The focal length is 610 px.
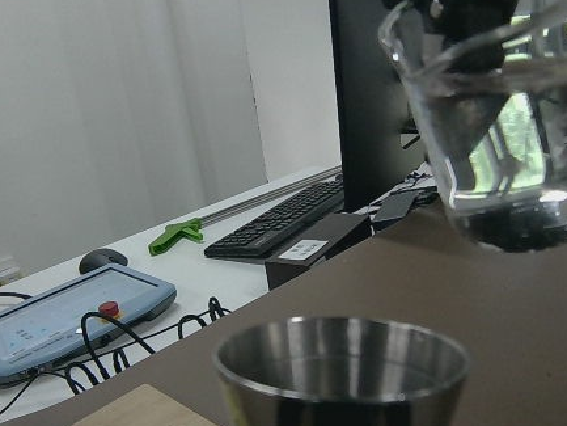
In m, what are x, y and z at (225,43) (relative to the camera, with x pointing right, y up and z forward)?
(-0.219, 0.641, 2.341)

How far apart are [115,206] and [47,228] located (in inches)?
12.70

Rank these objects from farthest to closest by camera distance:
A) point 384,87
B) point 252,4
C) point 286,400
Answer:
1. point 252,4
2. point 384,87
3. point 286,400

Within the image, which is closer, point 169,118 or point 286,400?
point 286,400

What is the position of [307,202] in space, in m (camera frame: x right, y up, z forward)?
(0.052, 0.023, 1.344)

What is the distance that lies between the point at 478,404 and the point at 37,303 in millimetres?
772

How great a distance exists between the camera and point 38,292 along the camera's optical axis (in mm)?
1133

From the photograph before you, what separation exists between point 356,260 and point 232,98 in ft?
5.611

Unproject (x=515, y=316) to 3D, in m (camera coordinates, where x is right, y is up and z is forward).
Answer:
(0.234, -0.104, 0.611)

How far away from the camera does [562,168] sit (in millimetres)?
180

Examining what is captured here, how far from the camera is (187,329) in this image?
86.3 centimetres

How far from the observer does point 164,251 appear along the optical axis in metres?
1.256

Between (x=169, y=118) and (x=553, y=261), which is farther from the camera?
(x=169, y=118)

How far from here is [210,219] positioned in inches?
55.80

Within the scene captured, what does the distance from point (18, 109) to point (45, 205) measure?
1.296 ft

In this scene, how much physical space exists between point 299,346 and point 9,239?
2479 millimetres

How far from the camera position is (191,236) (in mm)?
1295

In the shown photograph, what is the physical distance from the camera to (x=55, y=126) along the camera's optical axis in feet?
8.278

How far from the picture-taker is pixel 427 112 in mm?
192

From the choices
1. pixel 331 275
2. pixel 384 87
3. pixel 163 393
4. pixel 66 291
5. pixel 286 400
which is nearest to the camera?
pixel 286 400

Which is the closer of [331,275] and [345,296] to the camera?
[345,296]

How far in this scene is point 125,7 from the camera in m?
2.539

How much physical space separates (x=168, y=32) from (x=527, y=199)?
2.466m
